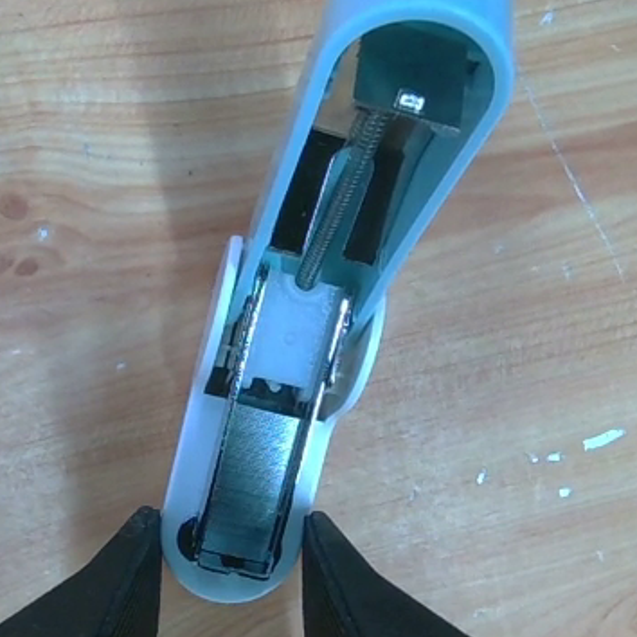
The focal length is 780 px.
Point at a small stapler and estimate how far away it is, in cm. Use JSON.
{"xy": [403, 89], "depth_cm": 9.8}
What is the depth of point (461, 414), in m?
0.156
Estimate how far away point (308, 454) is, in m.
0.138
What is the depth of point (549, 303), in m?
0.155
